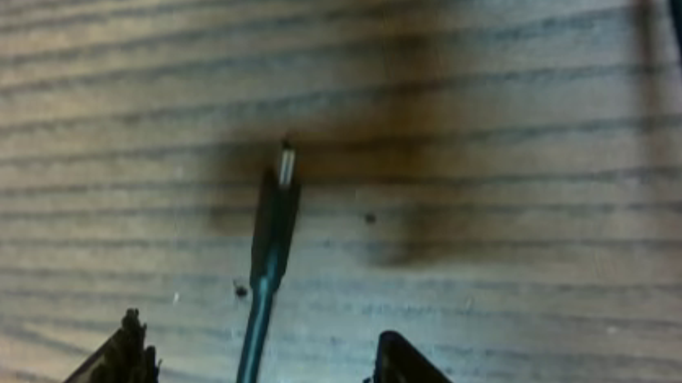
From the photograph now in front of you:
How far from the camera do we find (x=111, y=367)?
73 millimetres

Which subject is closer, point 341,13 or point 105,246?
point 341,13

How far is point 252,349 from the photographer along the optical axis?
124mm

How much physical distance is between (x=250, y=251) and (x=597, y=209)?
0.070m

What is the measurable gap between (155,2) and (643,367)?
12.5 centimetres

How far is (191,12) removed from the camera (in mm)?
102

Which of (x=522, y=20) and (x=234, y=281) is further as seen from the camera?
(x=234, y=281)

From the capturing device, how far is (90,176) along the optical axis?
116 mm

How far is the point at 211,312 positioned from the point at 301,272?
0.081ft

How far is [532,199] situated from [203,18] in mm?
74

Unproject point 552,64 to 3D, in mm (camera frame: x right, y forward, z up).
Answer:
(38, 101, 23)

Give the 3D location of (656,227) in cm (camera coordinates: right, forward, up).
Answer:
(5.9, 10.9, -0.7)

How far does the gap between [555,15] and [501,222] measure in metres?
0.040

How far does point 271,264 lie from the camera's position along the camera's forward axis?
0.117 meters

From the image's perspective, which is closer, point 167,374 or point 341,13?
point 341,13

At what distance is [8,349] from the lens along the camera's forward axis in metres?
0.133

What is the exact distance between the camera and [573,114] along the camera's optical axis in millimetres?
103

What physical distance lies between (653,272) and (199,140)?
0.094 meters

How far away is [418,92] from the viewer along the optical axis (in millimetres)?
104

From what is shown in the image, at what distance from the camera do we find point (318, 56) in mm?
103

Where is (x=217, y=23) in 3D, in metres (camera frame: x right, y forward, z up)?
(-0.025, 0.103, 0.034)
